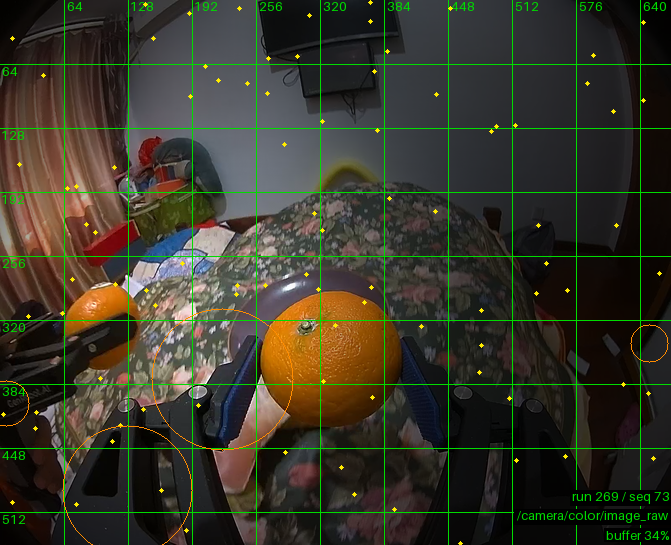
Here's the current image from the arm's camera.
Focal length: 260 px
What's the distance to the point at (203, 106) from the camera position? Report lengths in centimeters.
128.9 cm

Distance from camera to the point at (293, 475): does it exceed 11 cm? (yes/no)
Yes

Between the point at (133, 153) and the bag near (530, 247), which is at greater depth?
The point at (133, 153)

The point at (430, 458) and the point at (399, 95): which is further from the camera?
The point at (399, 95)

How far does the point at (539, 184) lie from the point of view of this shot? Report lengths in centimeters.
111.5 cm

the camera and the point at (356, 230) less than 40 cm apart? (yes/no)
No

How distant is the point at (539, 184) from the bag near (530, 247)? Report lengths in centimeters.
50.0 cm

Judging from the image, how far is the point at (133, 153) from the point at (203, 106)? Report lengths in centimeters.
81.7 cm

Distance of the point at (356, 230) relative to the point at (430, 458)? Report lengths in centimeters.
48.0 cm

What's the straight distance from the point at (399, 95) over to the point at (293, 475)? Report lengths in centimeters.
149.8 cm

